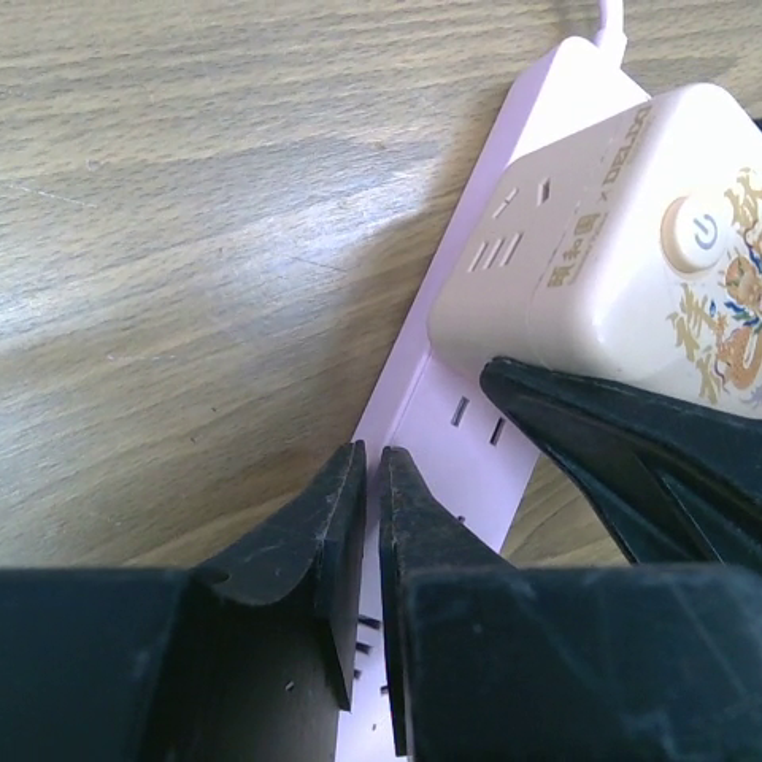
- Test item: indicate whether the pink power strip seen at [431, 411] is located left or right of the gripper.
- right
